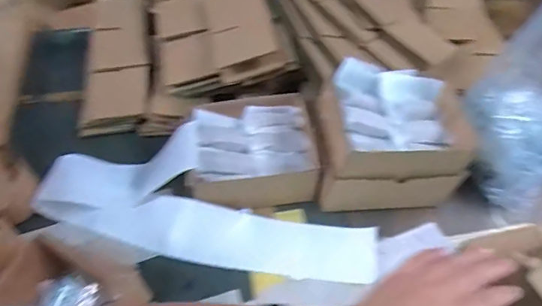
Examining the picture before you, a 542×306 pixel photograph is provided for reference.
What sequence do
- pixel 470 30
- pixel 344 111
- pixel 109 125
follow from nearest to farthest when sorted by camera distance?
pixel 344 111, pixel 109 125, pixel 470 30

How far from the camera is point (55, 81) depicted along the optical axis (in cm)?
90.5

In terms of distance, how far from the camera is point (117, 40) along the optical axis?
81.1 cm

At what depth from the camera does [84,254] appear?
593 millimetres

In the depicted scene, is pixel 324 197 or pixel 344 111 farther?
pixel 324 197

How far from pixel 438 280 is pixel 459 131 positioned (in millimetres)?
307

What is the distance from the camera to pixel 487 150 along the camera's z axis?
65.6 centimetres

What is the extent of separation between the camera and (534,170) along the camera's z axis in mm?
643

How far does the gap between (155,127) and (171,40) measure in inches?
6.02

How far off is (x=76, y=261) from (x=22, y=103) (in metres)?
0.345

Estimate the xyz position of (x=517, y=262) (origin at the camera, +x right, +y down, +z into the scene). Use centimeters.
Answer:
(30.3, 13.5, 53.2)

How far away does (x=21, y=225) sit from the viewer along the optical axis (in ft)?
2.072

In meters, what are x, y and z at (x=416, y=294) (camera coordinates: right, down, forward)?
(0.122, 0.119, 0.363)

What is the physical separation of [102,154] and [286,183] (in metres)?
0.323

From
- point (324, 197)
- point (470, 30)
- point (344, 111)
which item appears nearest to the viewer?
point (344, 111)

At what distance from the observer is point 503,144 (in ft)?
2.124

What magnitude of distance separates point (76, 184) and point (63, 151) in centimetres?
6.4

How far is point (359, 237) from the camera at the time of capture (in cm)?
63.0

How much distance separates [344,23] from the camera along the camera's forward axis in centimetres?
72.5

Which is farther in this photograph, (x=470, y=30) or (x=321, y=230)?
(x=470, y=30)

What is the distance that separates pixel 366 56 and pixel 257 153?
0.245 m

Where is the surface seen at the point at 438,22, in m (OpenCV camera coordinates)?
(0.338, -0.264, 0.873)
